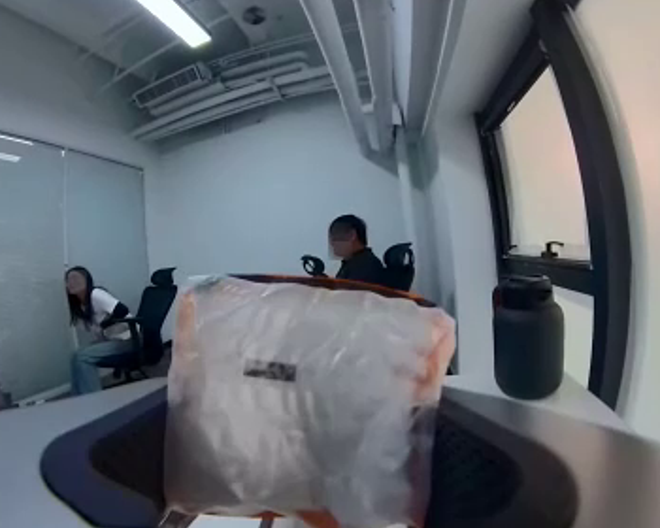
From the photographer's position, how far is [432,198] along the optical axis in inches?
89.00

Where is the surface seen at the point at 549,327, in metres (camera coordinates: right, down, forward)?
(0.392, 0.116, 0.442)

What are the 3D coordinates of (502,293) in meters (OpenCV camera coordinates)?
(0.340, 0.060, 0.521)

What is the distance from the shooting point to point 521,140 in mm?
1168

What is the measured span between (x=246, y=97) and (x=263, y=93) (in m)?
0.196

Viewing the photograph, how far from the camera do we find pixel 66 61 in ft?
5.921

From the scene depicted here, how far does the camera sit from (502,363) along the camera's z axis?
0.501 m

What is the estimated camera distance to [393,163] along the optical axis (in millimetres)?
2742

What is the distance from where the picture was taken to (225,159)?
3048 millimetres

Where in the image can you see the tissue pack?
(300, 400)

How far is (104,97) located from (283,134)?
2206 mm

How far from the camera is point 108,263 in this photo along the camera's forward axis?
257.1 centimetres

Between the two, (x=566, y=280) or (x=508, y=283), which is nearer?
(x=508, y=283)

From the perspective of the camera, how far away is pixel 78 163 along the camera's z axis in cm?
217.7

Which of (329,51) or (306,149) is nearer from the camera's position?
(329,51)

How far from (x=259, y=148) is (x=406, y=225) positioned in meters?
1.844

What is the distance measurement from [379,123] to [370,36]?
1.001m

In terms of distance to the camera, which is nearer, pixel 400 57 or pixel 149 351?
pixel 400 57
